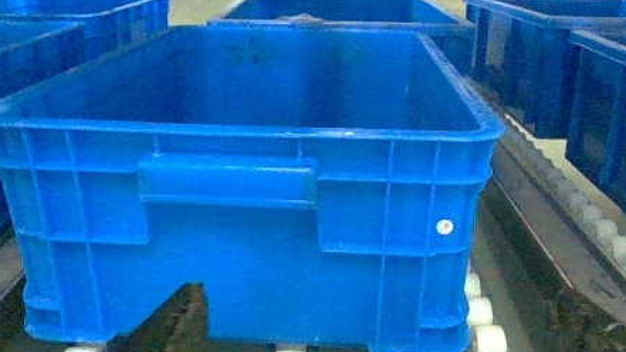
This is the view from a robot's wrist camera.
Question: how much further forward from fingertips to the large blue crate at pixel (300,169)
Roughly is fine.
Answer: 0.20 m.

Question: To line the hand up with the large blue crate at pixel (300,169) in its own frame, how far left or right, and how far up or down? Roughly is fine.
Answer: Left 0.02 m; down 0.08 m.

